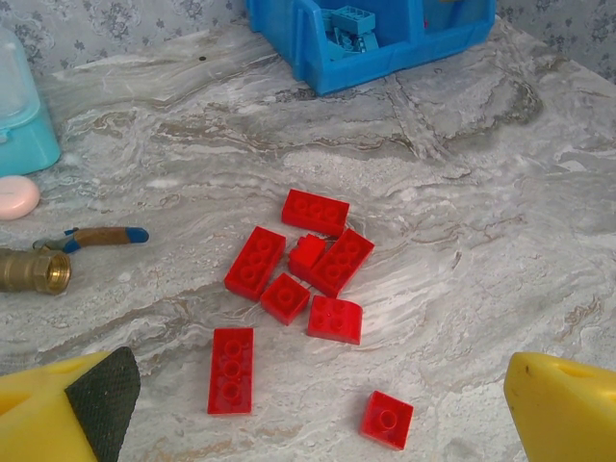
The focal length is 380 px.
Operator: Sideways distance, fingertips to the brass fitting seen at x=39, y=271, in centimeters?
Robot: 23.0 centimeters left.
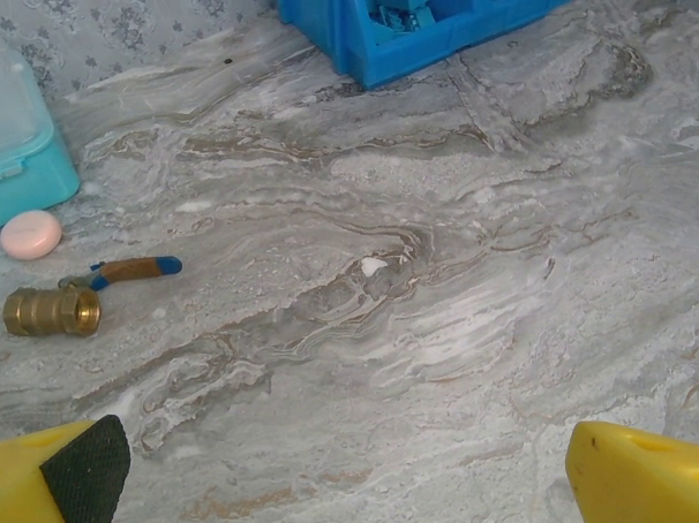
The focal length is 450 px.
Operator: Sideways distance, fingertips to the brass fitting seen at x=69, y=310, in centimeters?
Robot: 20.0 centimeters left.
